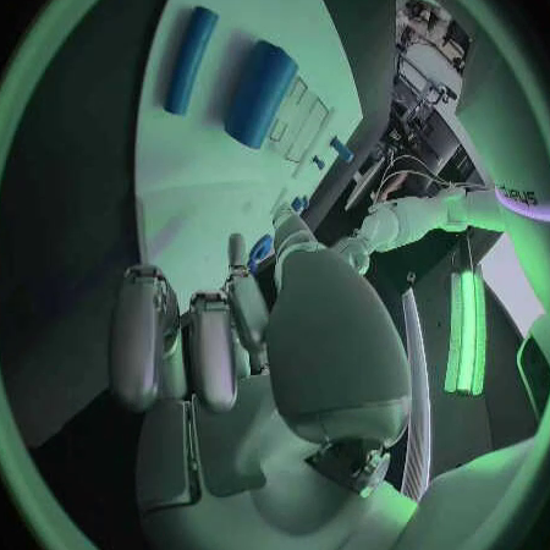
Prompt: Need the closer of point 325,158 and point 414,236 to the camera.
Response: point 325,158

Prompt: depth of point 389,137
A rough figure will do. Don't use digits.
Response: fifty-three centimetres

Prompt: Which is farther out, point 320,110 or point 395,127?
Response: point 395,127

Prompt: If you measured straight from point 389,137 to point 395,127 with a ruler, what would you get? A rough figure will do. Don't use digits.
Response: five centimetres

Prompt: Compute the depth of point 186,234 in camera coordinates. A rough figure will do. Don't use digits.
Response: sixteen centimetres

